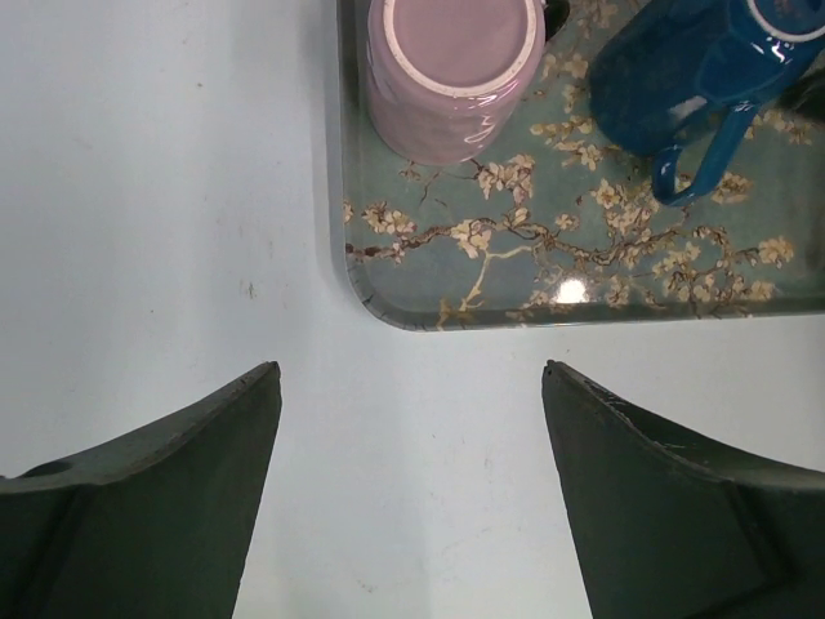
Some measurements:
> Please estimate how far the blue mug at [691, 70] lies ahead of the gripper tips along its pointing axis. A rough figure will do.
Along the gripper's pointing direction, the blue mug at [691, 70] lies ahead of the fingertips by 16 cm.
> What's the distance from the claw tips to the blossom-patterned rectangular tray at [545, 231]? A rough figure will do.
Measured from the fingertips, the blossom-patterned rectangular tray at [545, 231] is 20 cm away.
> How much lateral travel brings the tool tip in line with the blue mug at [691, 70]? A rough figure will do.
The lateral shift required before the jaws line up with the blue mug at [691, 70] is 13 cm to the right.
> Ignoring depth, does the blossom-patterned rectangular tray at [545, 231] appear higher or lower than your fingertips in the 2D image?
The blossom-patterned rectangular tray at [545, 231] is higher in the 2D image.
